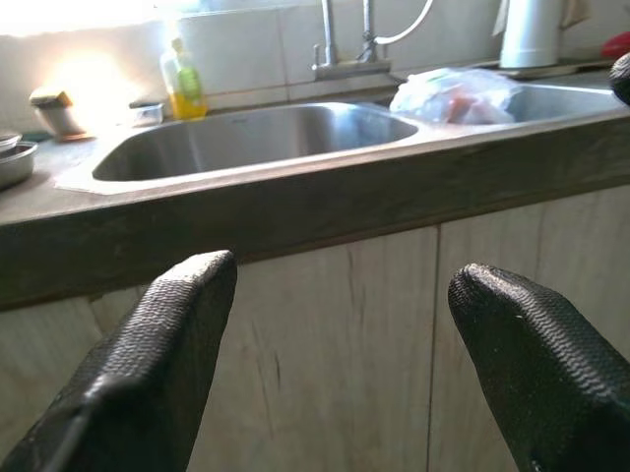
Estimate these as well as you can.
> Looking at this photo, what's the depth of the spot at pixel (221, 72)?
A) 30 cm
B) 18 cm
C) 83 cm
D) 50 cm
C
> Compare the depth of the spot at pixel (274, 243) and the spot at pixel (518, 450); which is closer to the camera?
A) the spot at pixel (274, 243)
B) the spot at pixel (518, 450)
B
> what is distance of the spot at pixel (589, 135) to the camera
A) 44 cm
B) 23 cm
A
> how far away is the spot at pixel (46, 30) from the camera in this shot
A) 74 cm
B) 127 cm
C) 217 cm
A
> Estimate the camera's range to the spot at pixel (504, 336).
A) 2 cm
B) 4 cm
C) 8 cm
C
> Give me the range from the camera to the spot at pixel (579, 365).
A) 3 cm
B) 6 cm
B
